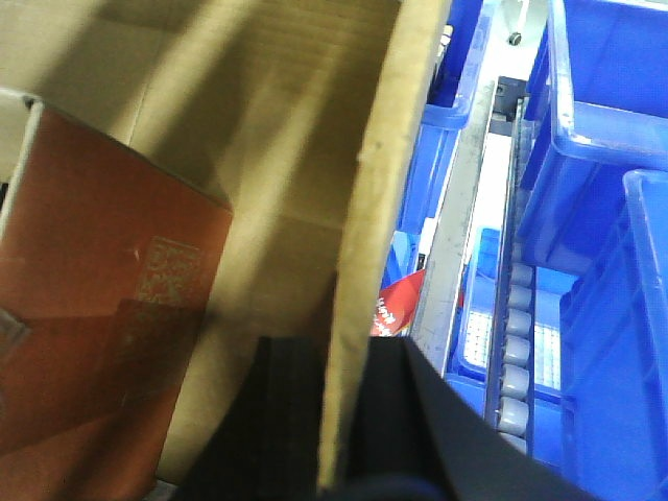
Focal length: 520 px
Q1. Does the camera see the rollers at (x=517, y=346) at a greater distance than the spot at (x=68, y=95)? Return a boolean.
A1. True

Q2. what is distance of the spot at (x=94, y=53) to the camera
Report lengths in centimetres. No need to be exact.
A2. 29 cm.

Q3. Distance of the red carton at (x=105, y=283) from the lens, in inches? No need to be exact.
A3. 8 in.

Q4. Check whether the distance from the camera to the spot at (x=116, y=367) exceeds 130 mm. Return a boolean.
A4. True

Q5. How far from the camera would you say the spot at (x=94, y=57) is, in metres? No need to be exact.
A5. 0.29 m.

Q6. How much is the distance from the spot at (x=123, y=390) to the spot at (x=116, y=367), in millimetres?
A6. 17 mm.

